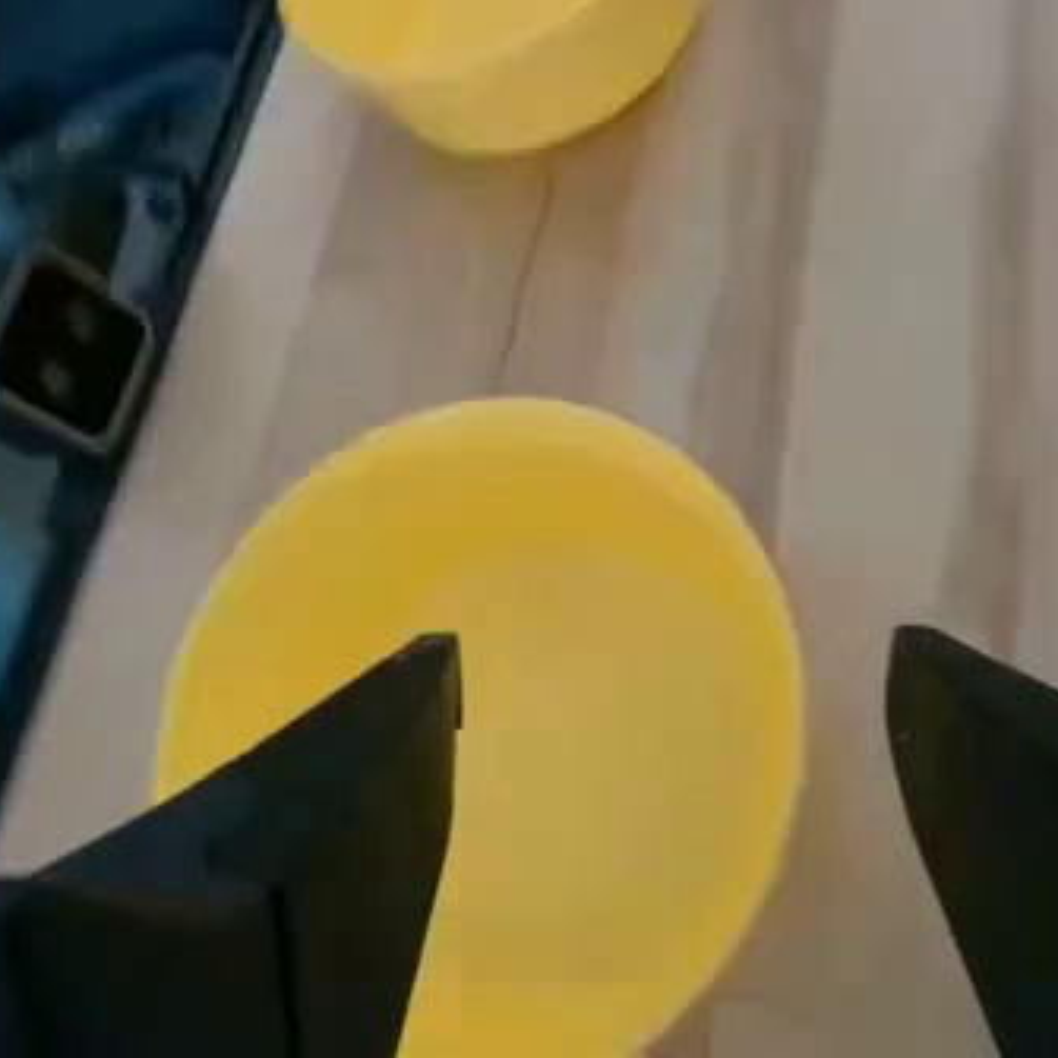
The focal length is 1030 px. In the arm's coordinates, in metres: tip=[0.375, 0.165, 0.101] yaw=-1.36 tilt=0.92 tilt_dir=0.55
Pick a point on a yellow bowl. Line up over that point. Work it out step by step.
Yellow bowl: at (510, 522)
Spot straight below the gripper: (779, 777)
Offset right in the picture ≈ -0.053 m
Offset up in the picture ≈ 0.058 m
Picture right, in the arm's axes = (cos(yaw), sin(yaw)) = (cos(-1.36), sin(-1.36)) = (0.209, -0.978)
Picture up, in the arm's axes = (-sin(yaw), cos(yaw)) = (0.978, 0.209)
Move = offset right × picture right + offset up × picture up = -0.053 × (0.209, -0.978) + 0.058 × (0.978, 0.209) = (0.046, 0.064) m
Target = tip + move = (0.375, 0.165) + (0.046, 0.064) = (0.421, 0.229) m
Length of the move = √(0.046² + 0.064²) = 0.079 m
Lined up before moving (within 0.02 m)? 0.079 ≥ 0.02, so no
